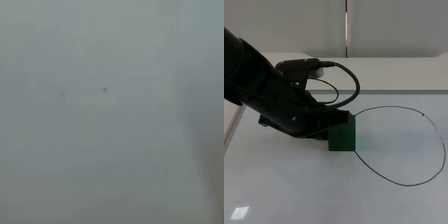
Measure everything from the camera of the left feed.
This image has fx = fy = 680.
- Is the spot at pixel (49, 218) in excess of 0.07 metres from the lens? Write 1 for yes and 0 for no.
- 1
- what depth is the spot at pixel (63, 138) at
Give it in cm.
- 14.5 centimetres.
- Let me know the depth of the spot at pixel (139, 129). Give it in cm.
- 15.1 centimetres.
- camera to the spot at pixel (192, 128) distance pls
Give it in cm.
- 15.4 centimetres.
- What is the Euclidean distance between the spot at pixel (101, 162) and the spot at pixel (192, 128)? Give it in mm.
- 23 millimetres.
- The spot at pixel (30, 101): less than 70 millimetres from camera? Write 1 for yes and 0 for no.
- 0
